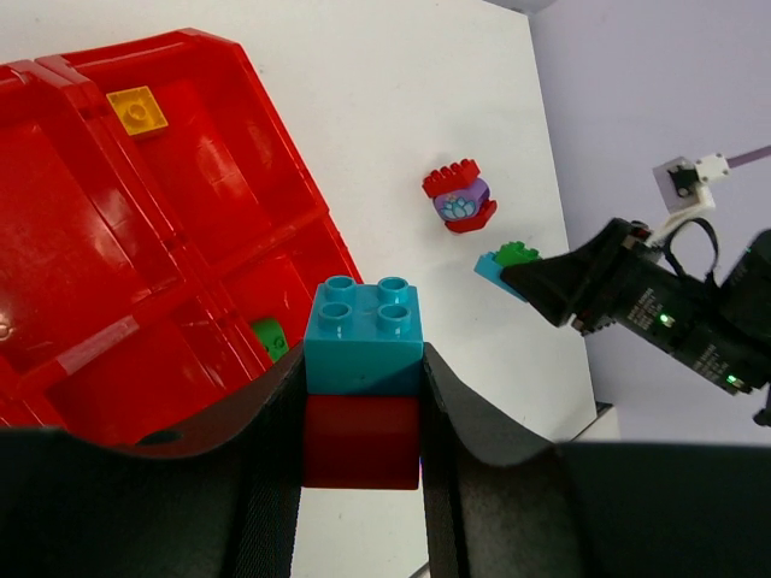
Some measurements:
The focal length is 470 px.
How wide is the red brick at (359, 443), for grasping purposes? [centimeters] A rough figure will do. Around 3cm, I'd say.
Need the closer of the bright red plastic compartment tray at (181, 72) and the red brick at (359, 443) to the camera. Pretty sure it's the red brick.
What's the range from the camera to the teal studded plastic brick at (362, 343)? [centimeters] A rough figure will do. Close to 12cm.
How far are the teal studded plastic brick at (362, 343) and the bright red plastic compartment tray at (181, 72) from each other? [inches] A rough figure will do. It comes to 14in.
